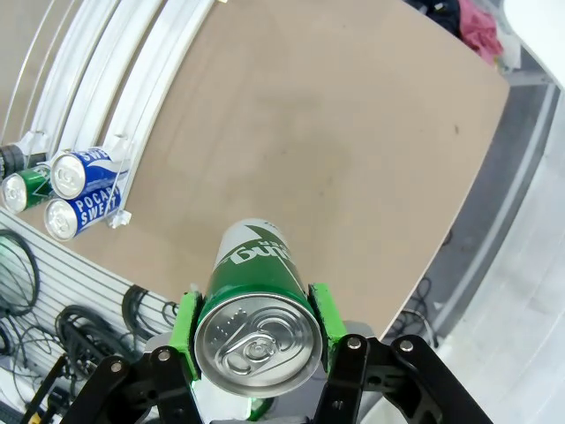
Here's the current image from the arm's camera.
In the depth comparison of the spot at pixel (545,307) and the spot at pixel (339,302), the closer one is the spot at pixel (339,302).
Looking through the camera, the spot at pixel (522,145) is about 1356 millimetres away.
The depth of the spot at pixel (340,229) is 484 millimetres.
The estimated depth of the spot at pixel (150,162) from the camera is 438 millimetres.
